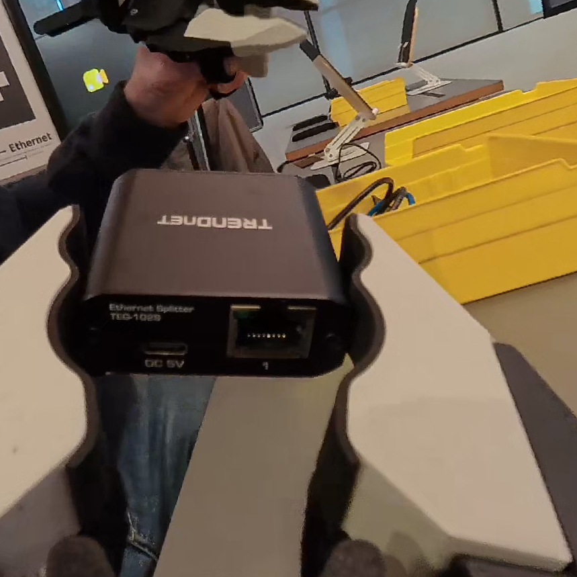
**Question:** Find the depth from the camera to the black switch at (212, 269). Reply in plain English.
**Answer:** It's about 0.108 m away.

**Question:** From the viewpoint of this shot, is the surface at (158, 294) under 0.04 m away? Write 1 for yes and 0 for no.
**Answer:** 0

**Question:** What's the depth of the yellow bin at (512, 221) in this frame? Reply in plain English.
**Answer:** The camera is 0.462 m from the yellow bin at (512, 221).

